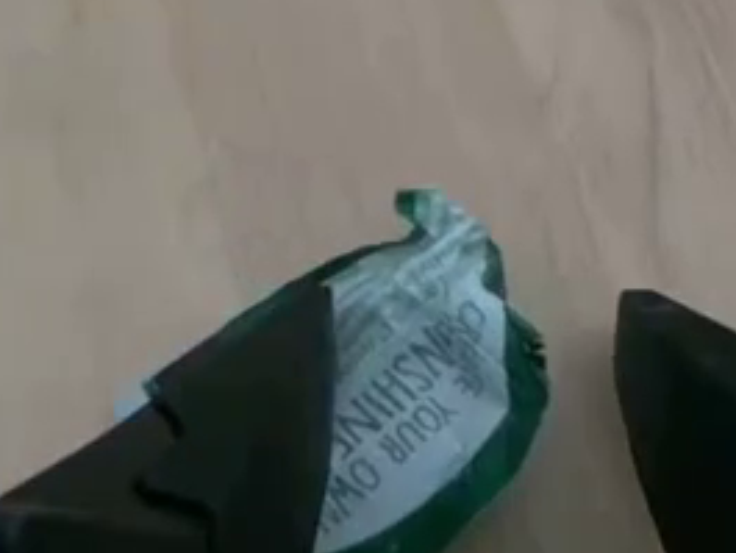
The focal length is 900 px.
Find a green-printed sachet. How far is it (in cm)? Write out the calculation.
Pixel: (423, 376)
Edge pixels: (332, 425), (537, 429)
Apparent span = √((537 − 332)² + (429 − 425)²) = 205 px
True span ≈ 2.3 cm
Depth = focal length × true span ÷ apparent span = 900 × 2.3 ÷ 205 = 10.1 cm
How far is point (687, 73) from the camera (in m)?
0.127
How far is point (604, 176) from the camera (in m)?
0.120
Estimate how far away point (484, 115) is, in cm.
12.4
